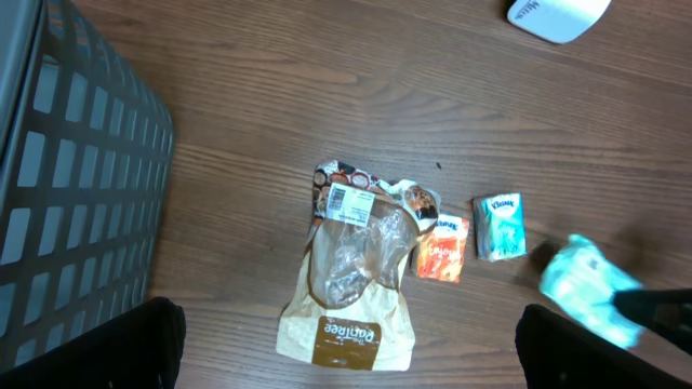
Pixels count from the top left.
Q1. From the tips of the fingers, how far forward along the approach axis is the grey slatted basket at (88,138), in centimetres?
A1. Something like 13.2 centimetres.

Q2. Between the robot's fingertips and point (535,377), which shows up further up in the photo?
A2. The robot's fingertips are further up in the photo.

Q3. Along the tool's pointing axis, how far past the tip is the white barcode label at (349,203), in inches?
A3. Approx. 10.4 inches.

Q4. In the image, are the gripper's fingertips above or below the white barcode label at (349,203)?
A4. The gripper's fingertips appear below the white barcode label at (349,203) in the image.

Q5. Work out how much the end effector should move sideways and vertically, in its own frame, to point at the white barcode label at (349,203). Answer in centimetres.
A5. You'd move 0.2 centimetres to the right and 10.2 centimetres down.

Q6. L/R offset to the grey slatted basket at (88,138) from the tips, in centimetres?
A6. Maybe 15.6 centimetres to the left.

